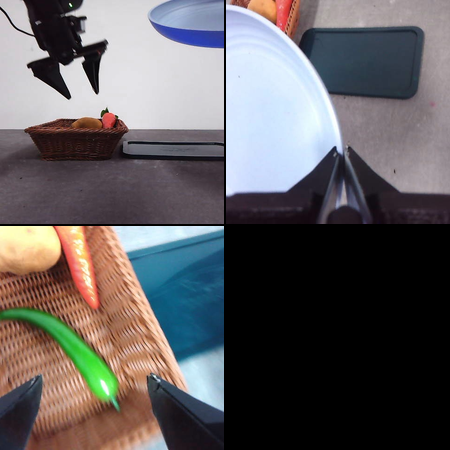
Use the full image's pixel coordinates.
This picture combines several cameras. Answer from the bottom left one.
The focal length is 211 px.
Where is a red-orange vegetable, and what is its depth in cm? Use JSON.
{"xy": [80, 265], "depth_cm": 24.4}
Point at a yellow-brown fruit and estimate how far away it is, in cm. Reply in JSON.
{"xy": [15, 247], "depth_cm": 21.5}
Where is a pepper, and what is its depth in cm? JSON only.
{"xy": [69, 345], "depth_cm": 22.8}
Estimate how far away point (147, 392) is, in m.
0.235
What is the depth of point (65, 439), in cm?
21.9
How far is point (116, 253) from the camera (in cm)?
23.6
